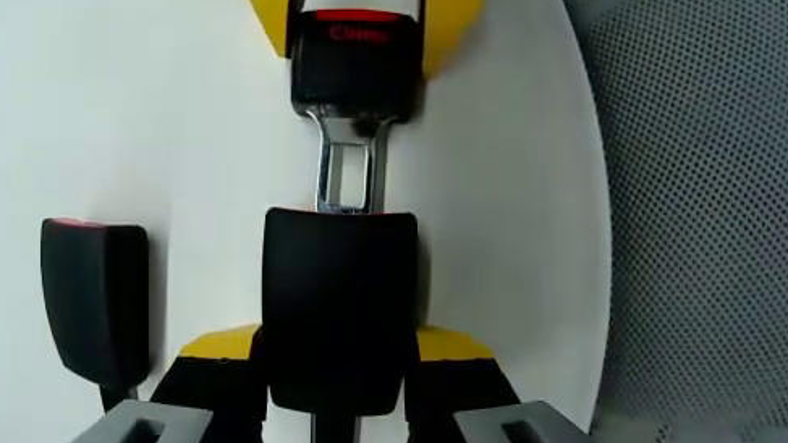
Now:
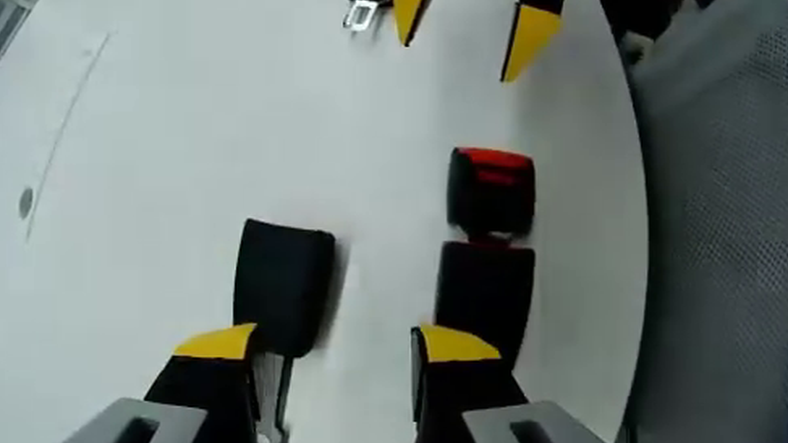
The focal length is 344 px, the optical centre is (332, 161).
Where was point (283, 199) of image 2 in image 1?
[99, 183]
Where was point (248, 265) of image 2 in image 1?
[53, 275]
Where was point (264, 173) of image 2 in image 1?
[81, 154]
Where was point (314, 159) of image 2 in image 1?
[128, 126]
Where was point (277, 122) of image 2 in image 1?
[95, 88]
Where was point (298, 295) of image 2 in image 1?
[103, 310]
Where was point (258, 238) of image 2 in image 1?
[53, 244]
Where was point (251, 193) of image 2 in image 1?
[71, 180]
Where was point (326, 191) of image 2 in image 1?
[140, 166]
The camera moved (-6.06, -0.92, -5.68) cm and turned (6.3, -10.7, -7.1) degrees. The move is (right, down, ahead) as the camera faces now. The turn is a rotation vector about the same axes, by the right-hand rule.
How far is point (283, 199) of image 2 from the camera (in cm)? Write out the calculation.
Match in image 1: (99, 183)
Lens distortion: too large to triangulate
Estimated depth: about 22.3 cm
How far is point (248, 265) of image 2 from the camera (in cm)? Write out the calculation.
Match in image 1: (53, 275)
Lens distortion: too large to triangulate
Estimated depth: about 18.1 cm
